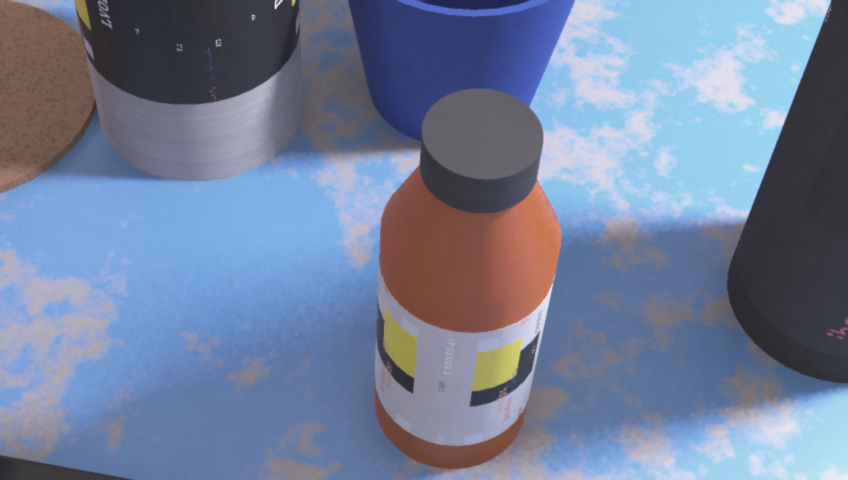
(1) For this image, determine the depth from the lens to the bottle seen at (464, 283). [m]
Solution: 0.335 m, roughly.
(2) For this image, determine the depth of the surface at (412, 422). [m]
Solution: 0.392 m, roughly.
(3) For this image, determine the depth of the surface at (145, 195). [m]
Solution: 0.469 m, roughly.
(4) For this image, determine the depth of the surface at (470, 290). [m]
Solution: 0.336 m, roughly.
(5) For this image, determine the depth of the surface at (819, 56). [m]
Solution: 0.367 m, roughly.
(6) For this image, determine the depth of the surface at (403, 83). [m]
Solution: 0.463 m, roughly.
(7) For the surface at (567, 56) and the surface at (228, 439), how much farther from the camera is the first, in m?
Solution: The surface at (567, 56) is farther by 0.112 m.
